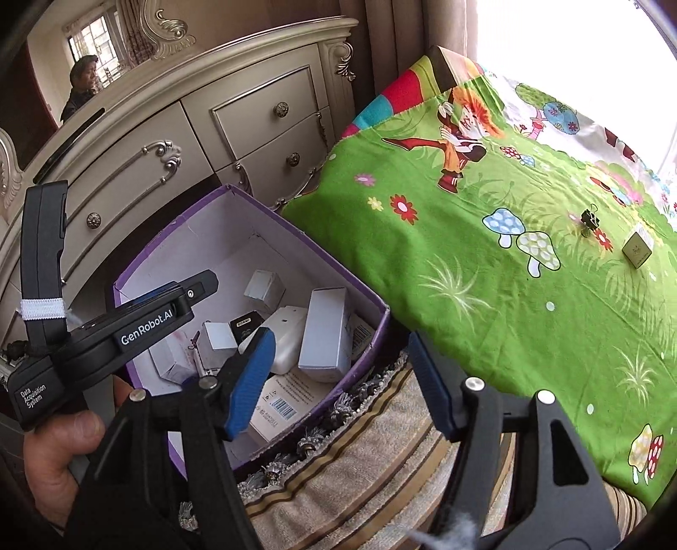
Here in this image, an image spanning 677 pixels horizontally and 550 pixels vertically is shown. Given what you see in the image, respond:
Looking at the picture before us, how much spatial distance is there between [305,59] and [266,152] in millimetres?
198

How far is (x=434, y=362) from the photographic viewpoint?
8.5 cm

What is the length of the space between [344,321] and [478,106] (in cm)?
43.7

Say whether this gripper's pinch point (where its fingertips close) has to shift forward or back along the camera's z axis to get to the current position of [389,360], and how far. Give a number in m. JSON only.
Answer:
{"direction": "forward", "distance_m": 0.085}

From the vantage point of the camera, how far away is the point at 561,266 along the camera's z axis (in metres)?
0.203

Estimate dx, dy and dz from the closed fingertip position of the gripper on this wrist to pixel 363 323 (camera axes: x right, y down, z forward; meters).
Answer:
(0.019, 0.024, 0.121)

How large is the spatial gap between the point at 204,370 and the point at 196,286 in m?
0.167

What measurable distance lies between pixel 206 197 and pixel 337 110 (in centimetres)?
34.5

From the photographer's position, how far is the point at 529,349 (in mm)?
167

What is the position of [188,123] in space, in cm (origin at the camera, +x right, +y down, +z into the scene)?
(-23.5, -21.2, 30.3)

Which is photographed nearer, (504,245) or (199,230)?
(504,245)

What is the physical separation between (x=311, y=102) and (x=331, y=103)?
5.6cm

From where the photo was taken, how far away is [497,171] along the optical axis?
30.0 cm

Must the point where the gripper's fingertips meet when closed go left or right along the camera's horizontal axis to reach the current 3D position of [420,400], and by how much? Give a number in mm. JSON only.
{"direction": "right", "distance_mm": 50}

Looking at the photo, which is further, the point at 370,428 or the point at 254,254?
the point at 254,254

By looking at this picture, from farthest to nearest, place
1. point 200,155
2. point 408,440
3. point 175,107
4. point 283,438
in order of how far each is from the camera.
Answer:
1. point 200,155
2. point 175,107
3. point 283,438
4. point 408,440

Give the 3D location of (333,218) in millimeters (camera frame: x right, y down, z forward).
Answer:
(-9, -43, 251)

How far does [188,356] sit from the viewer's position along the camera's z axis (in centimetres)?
28.5

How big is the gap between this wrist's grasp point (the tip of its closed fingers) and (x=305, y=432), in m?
0.107

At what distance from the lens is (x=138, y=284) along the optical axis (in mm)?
298

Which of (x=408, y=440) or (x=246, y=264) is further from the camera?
(x=246, y=264)

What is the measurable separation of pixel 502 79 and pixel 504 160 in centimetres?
33.5

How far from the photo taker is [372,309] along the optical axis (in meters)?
0.228

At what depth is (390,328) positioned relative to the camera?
212mm

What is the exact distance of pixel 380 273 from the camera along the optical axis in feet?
0.728

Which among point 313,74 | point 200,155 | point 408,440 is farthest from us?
point 313,74

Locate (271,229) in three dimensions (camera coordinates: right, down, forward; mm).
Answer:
(-95, -43, 334)
